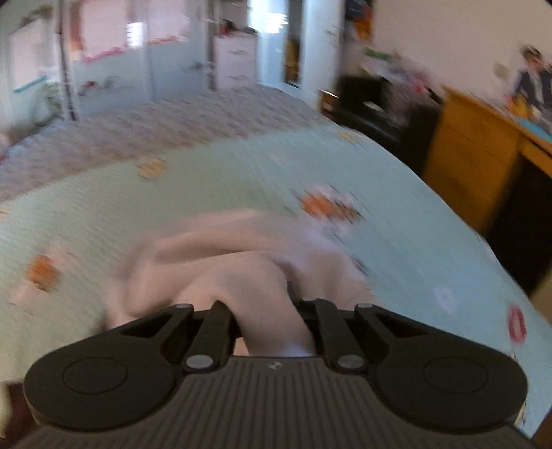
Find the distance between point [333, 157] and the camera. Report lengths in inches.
26.0 inches
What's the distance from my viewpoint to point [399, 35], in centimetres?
146.3 centimetres
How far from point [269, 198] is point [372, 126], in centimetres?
104.9 centimetres
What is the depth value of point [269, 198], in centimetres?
51.5 centimetres
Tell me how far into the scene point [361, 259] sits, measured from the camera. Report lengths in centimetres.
39.5 centimetres
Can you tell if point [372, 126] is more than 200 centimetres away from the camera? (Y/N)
N
